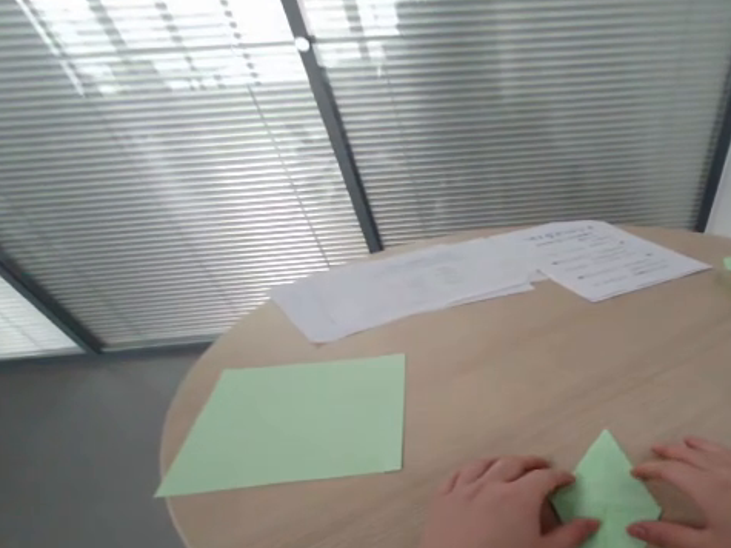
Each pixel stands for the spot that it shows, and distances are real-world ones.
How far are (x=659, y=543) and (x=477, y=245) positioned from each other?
0.648 metres

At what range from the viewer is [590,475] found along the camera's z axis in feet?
1.044

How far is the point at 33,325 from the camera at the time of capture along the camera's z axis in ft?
6.860

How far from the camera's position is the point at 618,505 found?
11.28 inches

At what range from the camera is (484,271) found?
0.721 m

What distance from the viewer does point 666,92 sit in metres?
1.412

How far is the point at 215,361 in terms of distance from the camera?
0.596 meters

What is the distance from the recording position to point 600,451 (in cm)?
34.0

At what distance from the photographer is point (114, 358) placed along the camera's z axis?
2.331m

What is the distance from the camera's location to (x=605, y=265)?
674 mm

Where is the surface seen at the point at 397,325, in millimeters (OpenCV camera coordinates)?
(37, 82, 620)

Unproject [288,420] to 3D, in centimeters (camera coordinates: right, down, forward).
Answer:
(-7.4, 18.1, 47.3)

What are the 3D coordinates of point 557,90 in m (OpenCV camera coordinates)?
(0.569, -0.708, 1.562)

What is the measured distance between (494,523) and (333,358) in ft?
1.120
